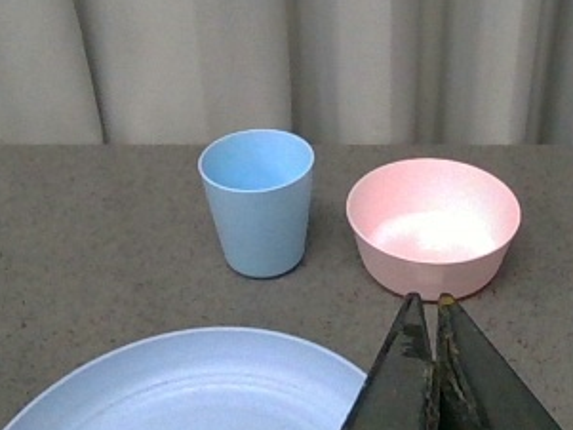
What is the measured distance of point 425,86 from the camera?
68.9 centimetres

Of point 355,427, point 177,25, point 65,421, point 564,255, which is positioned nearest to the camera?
point 355,427

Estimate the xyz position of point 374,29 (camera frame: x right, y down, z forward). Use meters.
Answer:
(0.075, -0.158, 0.630)

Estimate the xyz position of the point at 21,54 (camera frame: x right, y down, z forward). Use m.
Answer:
(-0.222, -0.136, 0.646)

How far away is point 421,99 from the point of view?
69.3 cm

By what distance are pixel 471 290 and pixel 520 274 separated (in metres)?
0.047

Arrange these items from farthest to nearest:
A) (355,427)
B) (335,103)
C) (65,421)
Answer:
(335,103), (65,421), (355,427)

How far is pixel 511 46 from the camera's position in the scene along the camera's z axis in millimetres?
630

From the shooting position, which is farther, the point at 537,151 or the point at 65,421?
the point at 537,151

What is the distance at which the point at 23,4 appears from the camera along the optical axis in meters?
0.616

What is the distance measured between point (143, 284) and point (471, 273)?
8.88 inches

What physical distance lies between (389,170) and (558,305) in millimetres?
157

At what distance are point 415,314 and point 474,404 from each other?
19 millimetres

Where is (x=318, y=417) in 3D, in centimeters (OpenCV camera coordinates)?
(1.9, 11.0, 42.8)

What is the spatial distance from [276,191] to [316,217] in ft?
0.387

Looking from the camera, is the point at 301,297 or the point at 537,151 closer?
the point at 301,297

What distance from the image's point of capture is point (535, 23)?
2.034ft

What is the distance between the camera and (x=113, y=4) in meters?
0.630

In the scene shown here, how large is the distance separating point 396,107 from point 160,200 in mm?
225

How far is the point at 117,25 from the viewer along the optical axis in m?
0.642

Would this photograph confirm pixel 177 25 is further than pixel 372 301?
Yes

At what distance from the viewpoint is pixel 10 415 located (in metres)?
0.457

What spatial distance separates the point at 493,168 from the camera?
0.647 meters
